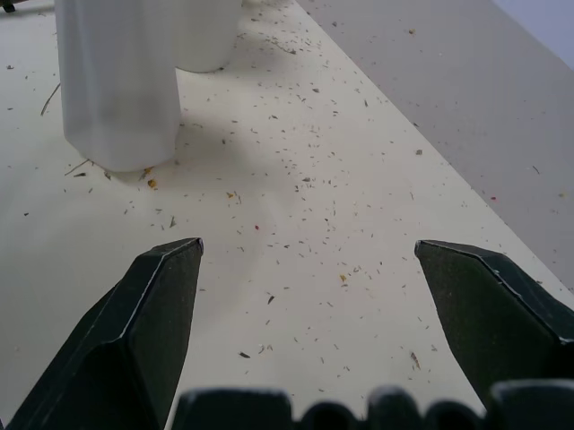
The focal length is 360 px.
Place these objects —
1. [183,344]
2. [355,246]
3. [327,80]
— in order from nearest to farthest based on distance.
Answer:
1. [183,344]
2. [355,246]
3. [327,80]

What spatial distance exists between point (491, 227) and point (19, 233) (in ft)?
1.280

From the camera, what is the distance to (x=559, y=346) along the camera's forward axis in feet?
0.193

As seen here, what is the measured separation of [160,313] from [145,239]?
0.176 metres

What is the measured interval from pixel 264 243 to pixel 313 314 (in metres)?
0.062

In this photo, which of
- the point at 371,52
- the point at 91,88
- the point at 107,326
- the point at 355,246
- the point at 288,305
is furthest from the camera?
the point at 371,52

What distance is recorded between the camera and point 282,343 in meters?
0.226

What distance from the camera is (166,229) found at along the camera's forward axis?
0.796ft

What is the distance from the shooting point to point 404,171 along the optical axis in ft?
1.139

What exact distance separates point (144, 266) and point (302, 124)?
0.923 feet

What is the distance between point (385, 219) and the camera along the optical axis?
308 mm

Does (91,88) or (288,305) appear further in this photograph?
(288,305)

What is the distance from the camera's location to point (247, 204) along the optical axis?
273 millimetres

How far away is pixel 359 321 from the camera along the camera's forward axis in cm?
25.1

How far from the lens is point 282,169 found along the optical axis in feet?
0.987

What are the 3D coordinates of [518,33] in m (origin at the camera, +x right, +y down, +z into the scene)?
(0.393, -0.301, 0.583)

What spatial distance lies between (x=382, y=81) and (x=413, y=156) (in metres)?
0.110

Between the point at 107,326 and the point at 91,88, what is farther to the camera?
the point at 91,88

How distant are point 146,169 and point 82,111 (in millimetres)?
62

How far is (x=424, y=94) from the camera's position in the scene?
1.402ft

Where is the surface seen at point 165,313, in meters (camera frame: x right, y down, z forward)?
(-0.025, 0.021, 0.074)

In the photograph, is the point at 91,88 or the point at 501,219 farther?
the point at 501,219

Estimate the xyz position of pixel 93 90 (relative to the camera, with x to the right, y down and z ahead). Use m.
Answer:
(-0.105, -0.069, 0.195)
